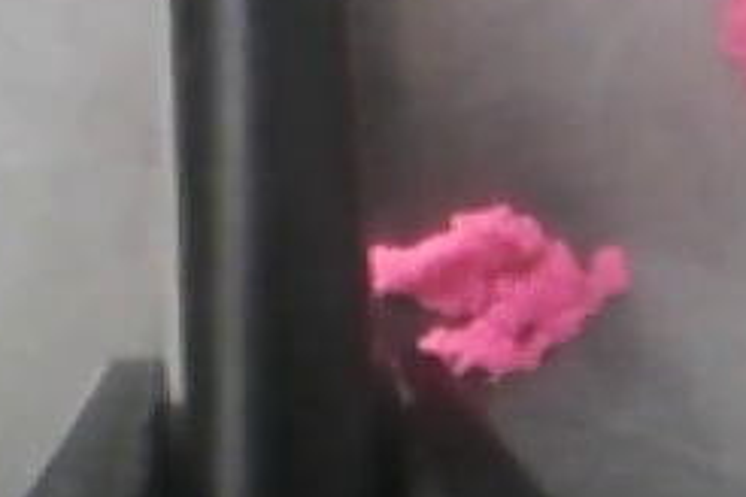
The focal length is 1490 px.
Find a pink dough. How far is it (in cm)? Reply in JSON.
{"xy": [510, 295], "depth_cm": 12.6}
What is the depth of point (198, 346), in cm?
10.6
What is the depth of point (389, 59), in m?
0.128
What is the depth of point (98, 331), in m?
0.131
